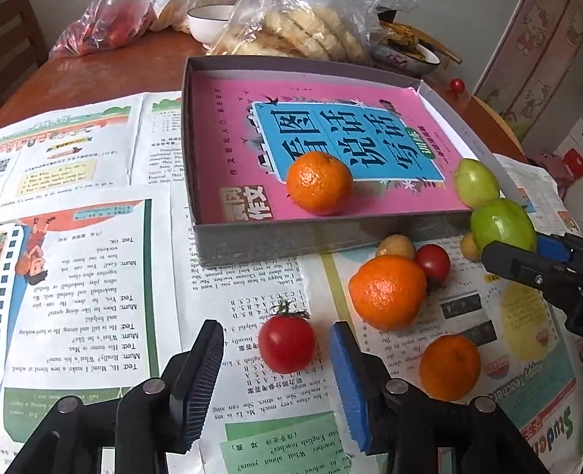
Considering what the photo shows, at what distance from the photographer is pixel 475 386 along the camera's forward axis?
157 mm

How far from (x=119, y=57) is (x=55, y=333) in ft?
1.314

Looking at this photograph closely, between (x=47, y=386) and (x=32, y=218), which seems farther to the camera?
(x=32, y=218)

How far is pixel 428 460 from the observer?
4.7cm

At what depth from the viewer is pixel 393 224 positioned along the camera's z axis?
184 mm

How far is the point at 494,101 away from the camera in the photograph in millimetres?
1473

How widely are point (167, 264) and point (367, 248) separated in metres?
0.132

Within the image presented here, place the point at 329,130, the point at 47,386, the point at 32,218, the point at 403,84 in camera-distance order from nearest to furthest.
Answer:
1. the point at 47,386
2. the point at 32,218
3. the point at 329,130
4. the point at 403,84

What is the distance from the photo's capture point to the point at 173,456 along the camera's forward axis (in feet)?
0.351

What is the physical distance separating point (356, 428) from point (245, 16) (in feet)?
1.213

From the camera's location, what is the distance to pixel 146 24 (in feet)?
1.194

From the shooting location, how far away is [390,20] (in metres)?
0.513

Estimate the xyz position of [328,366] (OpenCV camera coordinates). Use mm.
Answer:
(20, 69, 152)

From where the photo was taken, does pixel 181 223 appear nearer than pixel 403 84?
Yes

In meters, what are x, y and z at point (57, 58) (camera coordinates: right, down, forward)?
(-0.383, -0.307, 0.322)

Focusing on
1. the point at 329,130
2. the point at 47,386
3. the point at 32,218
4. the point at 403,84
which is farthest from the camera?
the point at 403,84

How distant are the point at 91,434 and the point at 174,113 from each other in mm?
274

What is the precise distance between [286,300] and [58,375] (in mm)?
140

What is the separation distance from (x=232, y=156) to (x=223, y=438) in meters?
0.187

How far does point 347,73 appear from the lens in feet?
1.062

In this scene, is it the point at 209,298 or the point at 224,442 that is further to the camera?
the point at 209,298

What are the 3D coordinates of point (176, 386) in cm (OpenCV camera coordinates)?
(-3.3, 4.3, 7.6)

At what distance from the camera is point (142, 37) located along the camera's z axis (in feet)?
1.263
